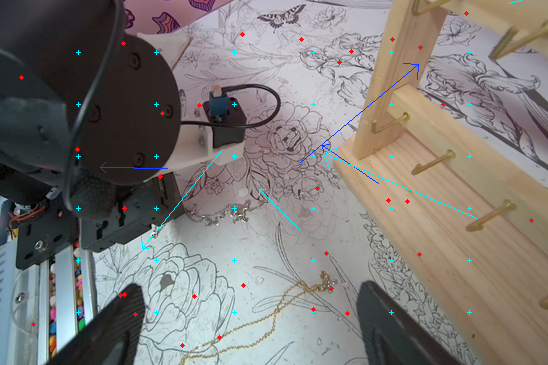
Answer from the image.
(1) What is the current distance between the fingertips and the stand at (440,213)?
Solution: Looks like 20.9 cm.
